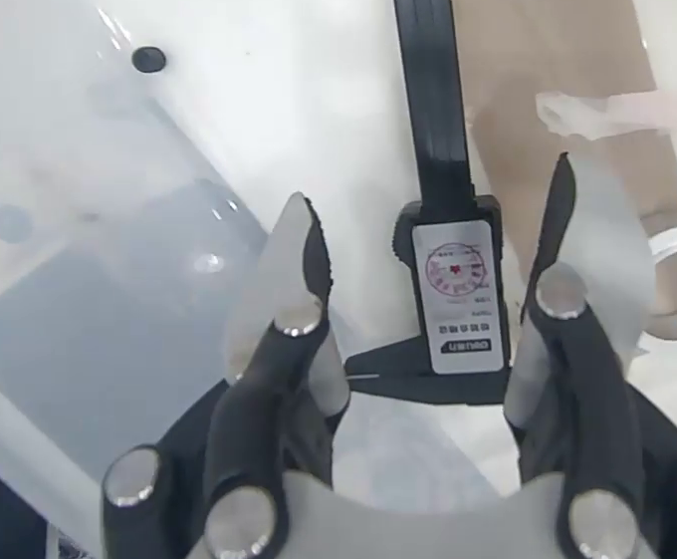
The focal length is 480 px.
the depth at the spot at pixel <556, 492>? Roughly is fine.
Approx. 0.06 m.
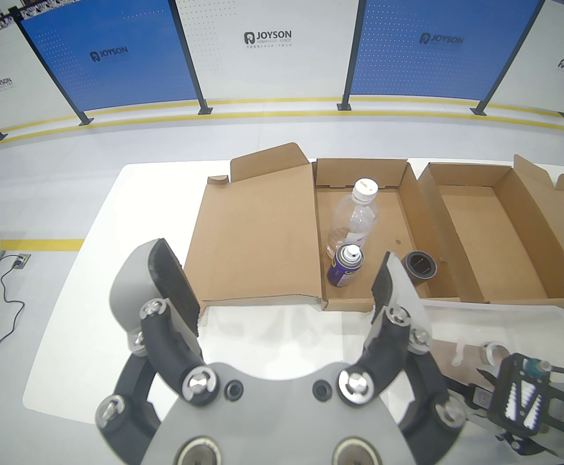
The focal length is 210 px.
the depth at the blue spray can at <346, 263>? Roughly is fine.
Approx. 0.31 m.
